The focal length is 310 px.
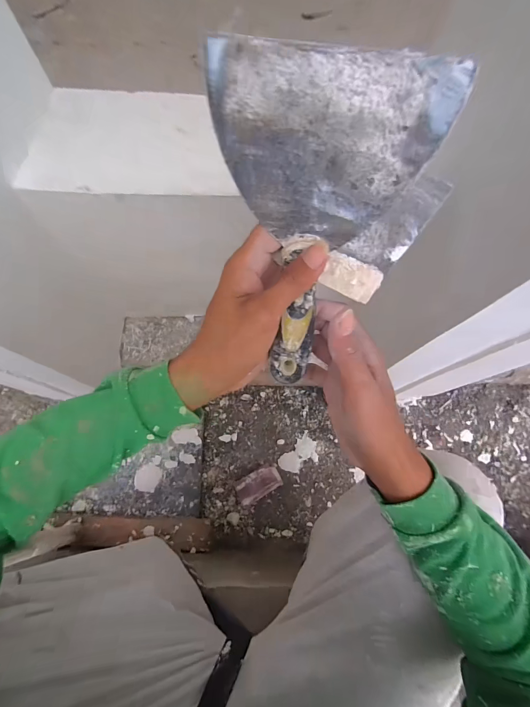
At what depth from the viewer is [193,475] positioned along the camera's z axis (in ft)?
2.789

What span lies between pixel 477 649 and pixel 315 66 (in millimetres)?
419

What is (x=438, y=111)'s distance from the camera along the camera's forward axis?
17.3 centimetres

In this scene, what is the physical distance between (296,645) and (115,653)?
17.7 cm

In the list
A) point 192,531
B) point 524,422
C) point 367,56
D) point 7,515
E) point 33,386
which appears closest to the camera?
point 367,56

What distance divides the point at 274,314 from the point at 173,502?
2.671 ft

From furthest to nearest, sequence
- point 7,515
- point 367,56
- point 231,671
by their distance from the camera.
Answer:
1. point 231,671
2. point 7,515
3. point 367,56

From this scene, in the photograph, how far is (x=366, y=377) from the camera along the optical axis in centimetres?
20.8

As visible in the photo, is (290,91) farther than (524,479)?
No

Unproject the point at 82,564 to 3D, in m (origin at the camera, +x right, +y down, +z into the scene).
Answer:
(-0.212, 0.246, 0.358)

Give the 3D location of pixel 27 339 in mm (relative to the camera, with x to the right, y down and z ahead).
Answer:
(-312, -19, 405)

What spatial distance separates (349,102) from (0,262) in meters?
0.416

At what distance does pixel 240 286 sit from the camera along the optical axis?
0.675 feet

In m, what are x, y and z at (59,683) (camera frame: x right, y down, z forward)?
(-0.165, 0.265, 0.247)

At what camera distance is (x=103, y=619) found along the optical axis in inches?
11.15

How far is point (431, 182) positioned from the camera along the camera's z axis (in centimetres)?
21.7

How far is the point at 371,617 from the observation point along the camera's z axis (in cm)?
30.6

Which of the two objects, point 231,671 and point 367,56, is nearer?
point 367,56

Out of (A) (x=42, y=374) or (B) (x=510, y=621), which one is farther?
(A) (x=42, y=374)

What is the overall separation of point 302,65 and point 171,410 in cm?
22.3

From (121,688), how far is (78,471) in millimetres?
215

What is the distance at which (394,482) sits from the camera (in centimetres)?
23.1

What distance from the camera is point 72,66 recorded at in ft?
3.296
